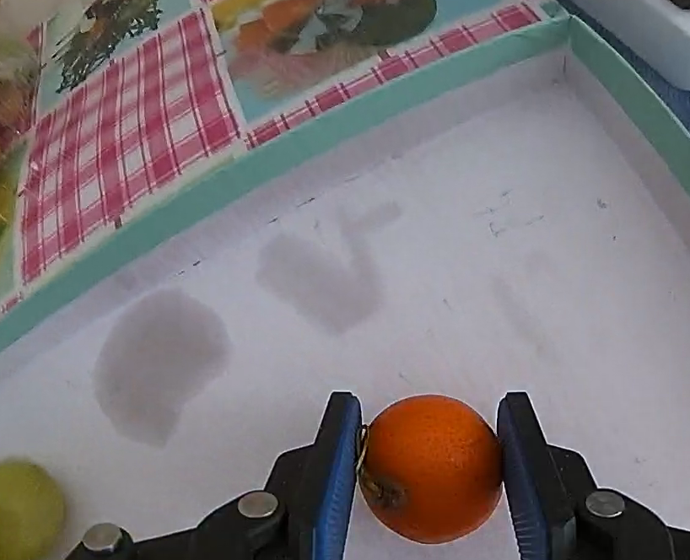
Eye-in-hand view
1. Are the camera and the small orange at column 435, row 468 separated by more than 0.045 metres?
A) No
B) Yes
B) Yes
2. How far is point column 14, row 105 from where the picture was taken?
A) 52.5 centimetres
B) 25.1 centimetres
B) 25.1 centimetres
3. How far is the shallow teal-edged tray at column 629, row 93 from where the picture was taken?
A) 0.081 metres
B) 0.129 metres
B) 0.129 metres
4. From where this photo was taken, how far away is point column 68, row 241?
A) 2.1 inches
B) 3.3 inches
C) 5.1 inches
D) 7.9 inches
D) 7.9 inches
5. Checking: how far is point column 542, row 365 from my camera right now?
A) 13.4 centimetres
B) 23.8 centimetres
A) 13.4 centimetres
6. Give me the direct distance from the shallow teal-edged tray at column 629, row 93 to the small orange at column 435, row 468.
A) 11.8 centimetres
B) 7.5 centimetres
A) 11.8 centimetres
